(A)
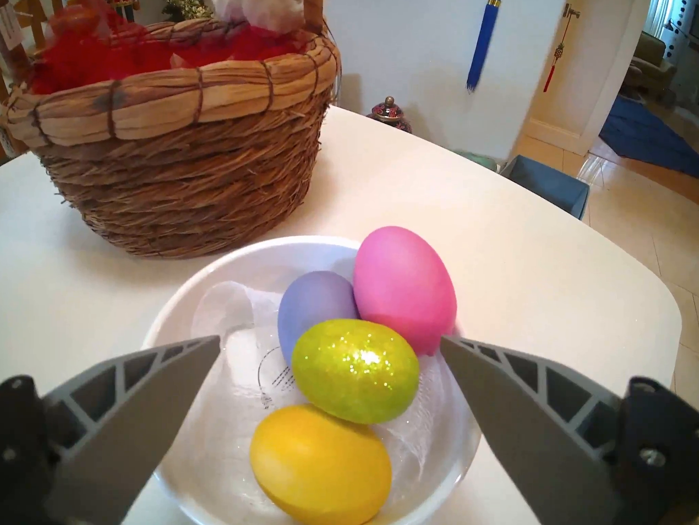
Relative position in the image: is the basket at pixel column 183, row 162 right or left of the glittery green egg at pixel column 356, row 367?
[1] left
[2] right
[1] left
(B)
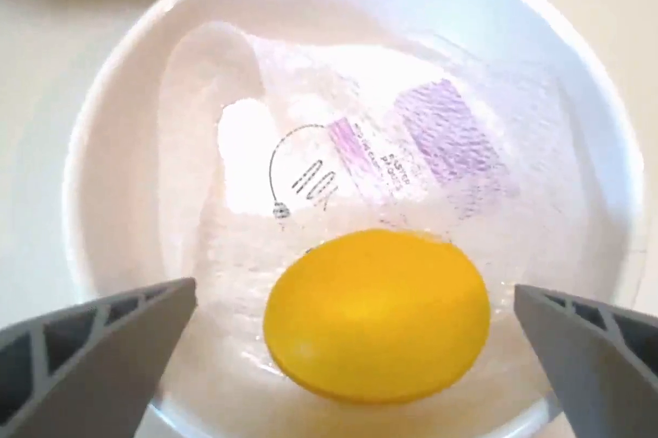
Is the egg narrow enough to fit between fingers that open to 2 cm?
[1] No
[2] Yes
[1] No
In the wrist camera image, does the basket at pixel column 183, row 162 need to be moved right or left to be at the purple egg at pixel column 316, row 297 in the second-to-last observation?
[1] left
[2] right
[2] right
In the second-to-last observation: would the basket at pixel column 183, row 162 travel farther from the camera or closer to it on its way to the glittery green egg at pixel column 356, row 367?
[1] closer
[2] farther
[1] closer
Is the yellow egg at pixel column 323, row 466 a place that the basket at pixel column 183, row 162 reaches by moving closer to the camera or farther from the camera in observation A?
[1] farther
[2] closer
[2] closer
